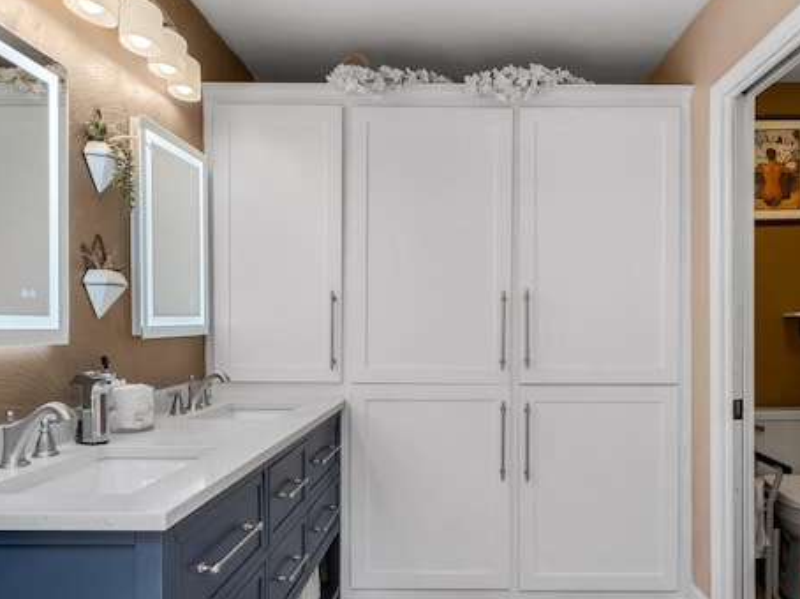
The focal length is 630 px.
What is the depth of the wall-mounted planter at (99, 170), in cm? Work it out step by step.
Edge pixels: (87, 141), (104, 191)
Actual size ≈ 15.8 cm
Size in the image = √((104 − 87)² + (191 − 141)²) = 53 px
Depth = focal length × actual size / size in the image = 630 × 15.8 / 53 = 187.8 cm
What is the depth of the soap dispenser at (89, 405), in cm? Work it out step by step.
Edge pixels: (101, 356), (109, 439)
Actual size ≈ 22.6 cm
Size in the image = √((109 − 101)² + (439 − 356)²) = 83 px
Depth = focal length × actual size / size in the image = 630 × 22.6 / 83 = 171.5 cm
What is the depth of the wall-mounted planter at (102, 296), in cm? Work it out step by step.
Edge pixels: (102, 268), (102, 318)
Actual size ≈ 14.8 cm
Size in the image = 318 − 268 = 50 px
Depth = focal length × actual size / size in the image = 630 × 14.8 / 50 = 186.5 cm
